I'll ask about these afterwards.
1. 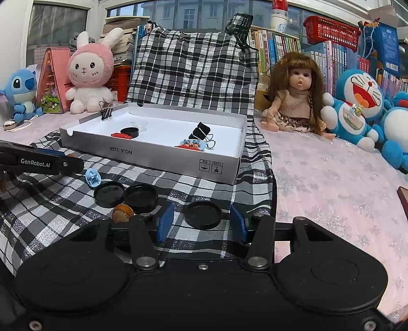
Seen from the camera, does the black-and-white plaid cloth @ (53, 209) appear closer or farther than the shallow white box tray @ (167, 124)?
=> closer
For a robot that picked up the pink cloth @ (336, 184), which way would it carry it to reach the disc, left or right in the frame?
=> left
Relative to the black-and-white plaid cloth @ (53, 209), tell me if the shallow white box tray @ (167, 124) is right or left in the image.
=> right
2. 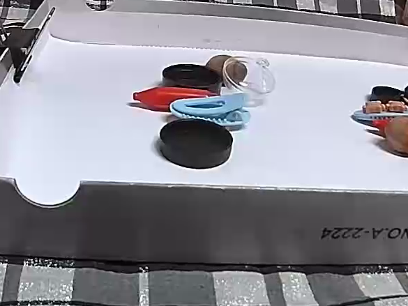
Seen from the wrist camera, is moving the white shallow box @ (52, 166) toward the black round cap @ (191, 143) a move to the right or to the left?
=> right
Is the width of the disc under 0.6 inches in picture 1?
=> no
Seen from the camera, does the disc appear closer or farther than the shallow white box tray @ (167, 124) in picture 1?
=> closer
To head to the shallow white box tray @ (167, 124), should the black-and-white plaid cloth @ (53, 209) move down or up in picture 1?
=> up
